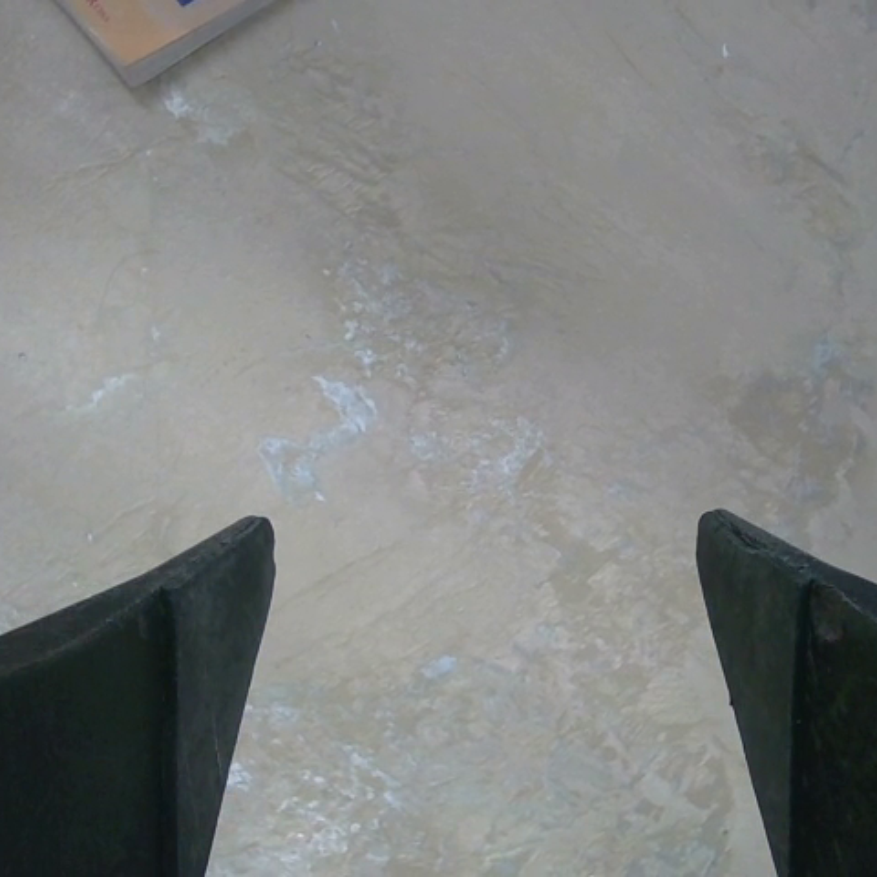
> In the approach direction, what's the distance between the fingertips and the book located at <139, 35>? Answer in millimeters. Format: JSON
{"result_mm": 246}
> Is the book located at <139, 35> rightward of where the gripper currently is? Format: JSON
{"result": false}
